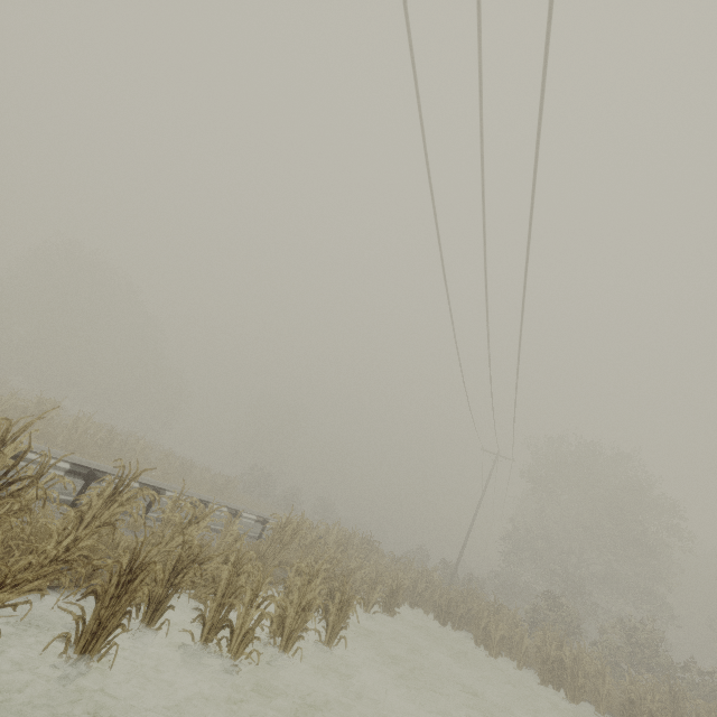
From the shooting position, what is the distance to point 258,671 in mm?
6668

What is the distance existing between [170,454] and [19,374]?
101ft

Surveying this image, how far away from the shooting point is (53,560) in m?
4.33

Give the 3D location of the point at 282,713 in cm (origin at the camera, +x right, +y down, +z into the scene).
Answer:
(-121, 569, 575)

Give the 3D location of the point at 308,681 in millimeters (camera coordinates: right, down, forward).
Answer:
(-990, 6420, 7121)

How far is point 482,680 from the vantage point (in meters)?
12.0

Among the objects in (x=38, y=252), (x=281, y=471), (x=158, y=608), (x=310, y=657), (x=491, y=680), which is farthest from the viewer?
(x=281, y=471)

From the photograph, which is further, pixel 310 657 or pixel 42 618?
pixel 310 657

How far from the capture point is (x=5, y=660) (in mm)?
4258

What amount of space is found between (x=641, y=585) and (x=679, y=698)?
55.3ft

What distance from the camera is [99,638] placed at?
4.22m

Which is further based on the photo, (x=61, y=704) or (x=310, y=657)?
(x=310, y=657)

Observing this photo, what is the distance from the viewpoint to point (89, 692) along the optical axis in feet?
14.6

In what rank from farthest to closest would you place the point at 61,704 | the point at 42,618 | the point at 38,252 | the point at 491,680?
the point at 38,252, the point at 491,680, the point at 42,618, the point at 61,704

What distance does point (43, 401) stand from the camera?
53.6 feet

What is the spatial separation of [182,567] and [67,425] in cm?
1575

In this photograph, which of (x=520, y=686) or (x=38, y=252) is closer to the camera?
(x=520, y=686)

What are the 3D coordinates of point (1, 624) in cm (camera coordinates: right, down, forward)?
(-443, 330, 445)
